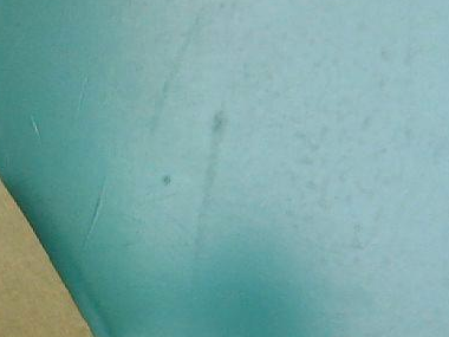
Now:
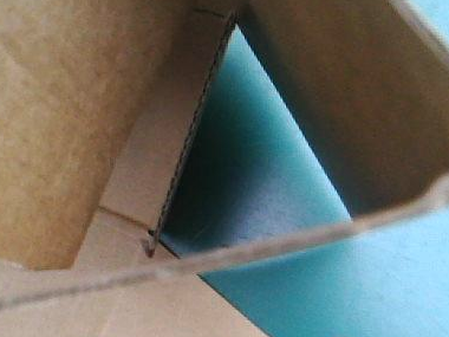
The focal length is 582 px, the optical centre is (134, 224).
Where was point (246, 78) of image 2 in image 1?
[35, 211]
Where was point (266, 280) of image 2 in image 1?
out of view
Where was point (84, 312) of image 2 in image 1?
out of view
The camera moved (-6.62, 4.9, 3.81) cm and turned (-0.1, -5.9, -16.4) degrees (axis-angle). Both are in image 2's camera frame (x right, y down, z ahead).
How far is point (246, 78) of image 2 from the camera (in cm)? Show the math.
Same point in image 1: (35, 211)
Lens distortion: small
Corrected for the turn = (35, 211) rotated by (0.1, 5.9, 16.4) degrees = (103, 192)
Disparity in x = 103 - 246 = -143 px
Pixels from centre = 103 - 134 = -31 px
Depth = (focal length * move right - pixels from centre * move ahead) / disparity = (582 * (-6.62) - (-31) * 3.81) / (-143) = (-3852.84 - (-118.11)) / (-143) = -3734.73 / (-143) = 26.1 cm
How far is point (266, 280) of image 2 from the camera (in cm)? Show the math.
Same point in image 1: out of view, so can't triangulate
Depth ≈ 25.0 cm
